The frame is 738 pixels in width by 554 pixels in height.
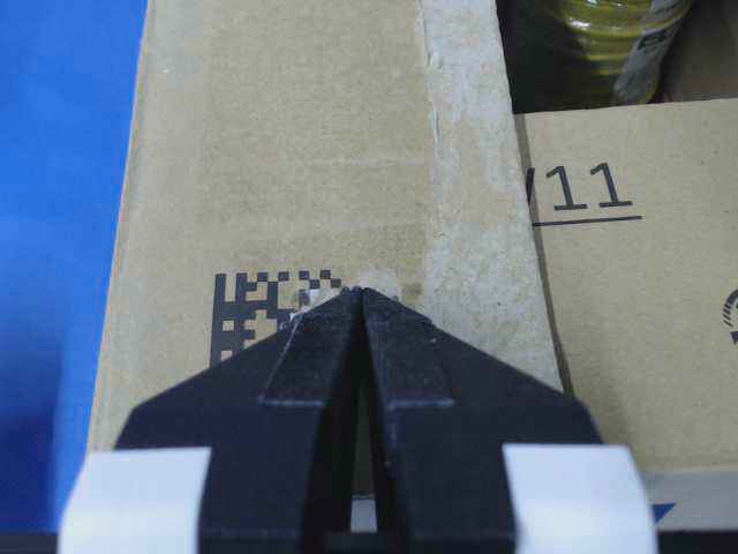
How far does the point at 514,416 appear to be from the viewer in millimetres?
92

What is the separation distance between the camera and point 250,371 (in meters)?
0.112

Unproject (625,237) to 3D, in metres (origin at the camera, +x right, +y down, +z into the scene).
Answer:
(0.065, -0.013, 0.185)

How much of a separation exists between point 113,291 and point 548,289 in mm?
102

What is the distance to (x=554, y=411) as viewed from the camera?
0.093 meters

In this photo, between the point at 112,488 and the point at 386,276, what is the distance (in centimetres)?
10.2

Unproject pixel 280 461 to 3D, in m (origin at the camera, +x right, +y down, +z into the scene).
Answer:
(-0.010, 0.020, 0.087)

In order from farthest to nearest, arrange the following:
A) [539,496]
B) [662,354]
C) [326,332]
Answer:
[662,354], [326,332], [539,496]

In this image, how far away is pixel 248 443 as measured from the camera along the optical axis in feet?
0.288

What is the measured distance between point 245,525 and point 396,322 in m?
0.063

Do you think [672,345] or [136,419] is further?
[672,345]

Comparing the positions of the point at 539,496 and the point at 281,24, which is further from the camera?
the point at 281,24

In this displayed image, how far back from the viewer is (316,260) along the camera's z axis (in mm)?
175

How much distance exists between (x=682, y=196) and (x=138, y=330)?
5.42 inches

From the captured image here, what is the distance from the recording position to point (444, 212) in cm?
18.1

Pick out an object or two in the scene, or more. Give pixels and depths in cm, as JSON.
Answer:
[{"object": "yellow-green container", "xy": [599, 47], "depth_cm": 25.3}]

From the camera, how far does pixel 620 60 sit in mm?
257

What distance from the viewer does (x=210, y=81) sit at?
19.9cm
